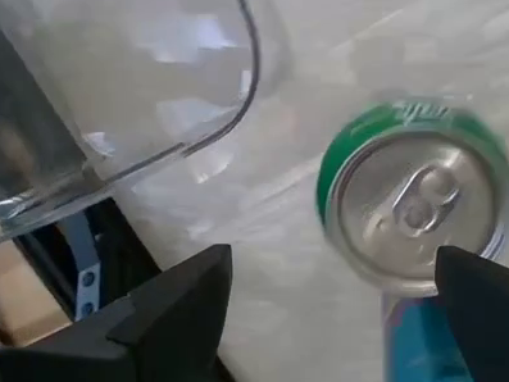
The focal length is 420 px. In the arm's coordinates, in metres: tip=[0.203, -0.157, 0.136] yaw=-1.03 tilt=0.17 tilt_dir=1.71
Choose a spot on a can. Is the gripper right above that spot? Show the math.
Can: at (416, 181)
Spot straight below the gripper: (345, 235)
Error right in the picture ≈ 0.020 m
Error up in the picture ≈ 0.018 m
Picture right, in the arm's axes = (cos(yaw), sin(yaw)) = (cos(-1.03), sin(-1.03)) = (0.515, -0.857)
Picture up, in the arm's axes = (-sin(yaw), cos(yaw)) = (0.857, 0.515)
Move = error right × picture right + error up × picture up = 0.020 × (0.515, -0.857) + 0.018 × (0.857, 0.515) = (0.026, -0.008) m
Goal = tip + move = (0.203, -0.157) + (0.026, -0.008) = (0.229, -0.165) m
Length of the move = √(0.026² + (-0.008)²) = 0.027 m
Lined up (within 0.02 m)? 0.027 ≥ 0.02, so no
